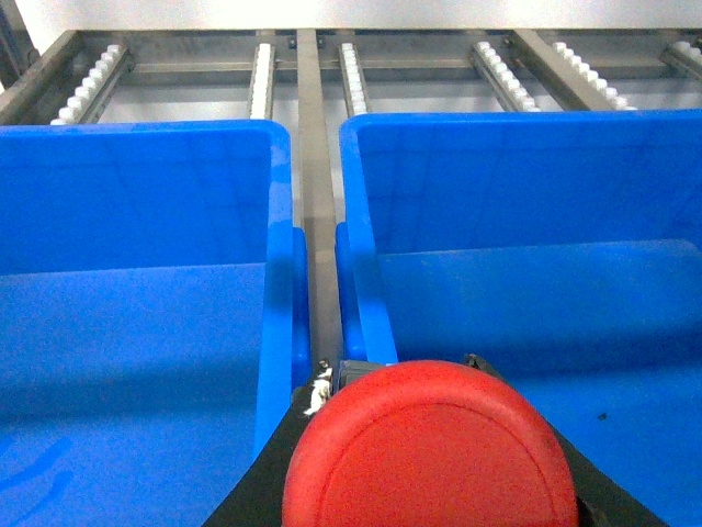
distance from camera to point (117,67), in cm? Somewhere near 81cm.
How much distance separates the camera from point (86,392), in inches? The depth is 15in.
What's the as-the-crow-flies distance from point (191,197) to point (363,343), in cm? Best guess: 24cm.
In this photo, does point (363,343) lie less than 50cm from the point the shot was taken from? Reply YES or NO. YES
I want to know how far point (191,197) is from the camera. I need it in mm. Looks like 384mm.
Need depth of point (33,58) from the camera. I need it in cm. Around 74cm.
